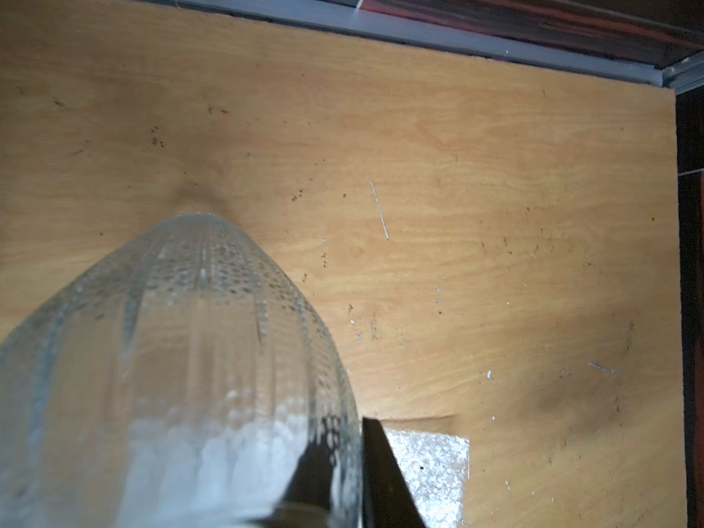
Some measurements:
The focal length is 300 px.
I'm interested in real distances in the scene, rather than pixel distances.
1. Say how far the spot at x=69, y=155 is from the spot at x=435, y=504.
~42.0 centimeters
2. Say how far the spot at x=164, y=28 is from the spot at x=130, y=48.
~2.8 centimeters
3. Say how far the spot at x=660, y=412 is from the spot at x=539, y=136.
~43.9 centimeters
